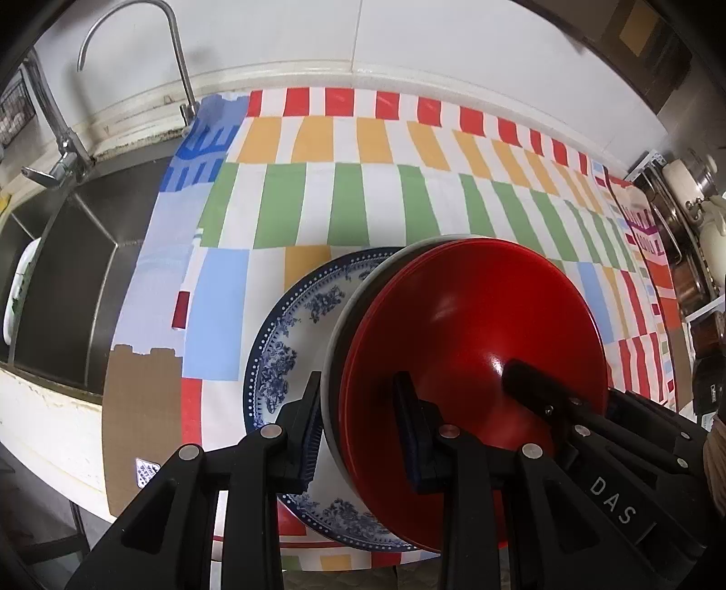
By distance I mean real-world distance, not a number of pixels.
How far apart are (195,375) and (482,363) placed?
0.592ft

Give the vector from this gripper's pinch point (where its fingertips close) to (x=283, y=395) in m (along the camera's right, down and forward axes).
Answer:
(-0.045, 0.017, 0.024)

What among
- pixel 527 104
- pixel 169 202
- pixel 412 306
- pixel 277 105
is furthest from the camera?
pixel 527 104

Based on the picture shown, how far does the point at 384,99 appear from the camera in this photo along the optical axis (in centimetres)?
30.1

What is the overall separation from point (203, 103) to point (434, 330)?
383 mm

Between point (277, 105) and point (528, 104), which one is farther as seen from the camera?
point (528, 104)

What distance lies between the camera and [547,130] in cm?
33.8

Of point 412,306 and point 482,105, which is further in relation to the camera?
point 482,105

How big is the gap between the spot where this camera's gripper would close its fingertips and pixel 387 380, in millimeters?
19

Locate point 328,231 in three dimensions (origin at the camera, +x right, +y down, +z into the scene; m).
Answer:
(-0.025, -0.063, 0.221)

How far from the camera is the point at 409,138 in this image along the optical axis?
28.9cm

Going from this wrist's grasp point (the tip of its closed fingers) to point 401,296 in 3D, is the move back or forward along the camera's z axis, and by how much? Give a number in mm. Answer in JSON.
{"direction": "back", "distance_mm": 25}

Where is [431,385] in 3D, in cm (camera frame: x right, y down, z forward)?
(3.5, 3.8, 13.2)

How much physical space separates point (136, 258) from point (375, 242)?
9.29 inches

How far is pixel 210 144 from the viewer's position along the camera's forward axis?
0.26 metres

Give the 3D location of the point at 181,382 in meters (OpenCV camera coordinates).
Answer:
(-0.125, 0.052, 0.161)

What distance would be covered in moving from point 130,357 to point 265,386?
0.13 meters

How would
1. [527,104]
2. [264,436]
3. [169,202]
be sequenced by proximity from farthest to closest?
[527,104] → [169,202] → [264,436]

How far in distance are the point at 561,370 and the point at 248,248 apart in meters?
0.22

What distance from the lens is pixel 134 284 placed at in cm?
19.3

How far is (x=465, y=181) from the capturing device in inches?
10.68

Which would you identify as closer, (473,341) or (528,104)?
(473,341)

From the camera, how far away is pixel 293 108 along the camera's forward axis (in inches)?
11.37

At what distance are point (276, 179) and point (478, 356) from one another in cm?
22.9

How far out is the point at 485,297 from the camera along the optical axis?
0.12 metres

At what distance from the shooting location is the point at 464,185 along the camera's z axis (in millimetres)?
268

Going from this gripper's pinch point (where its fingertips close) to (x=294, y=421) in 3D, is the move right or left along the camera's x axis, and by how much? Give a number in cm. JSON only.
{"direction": "left", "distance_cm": 2.1}
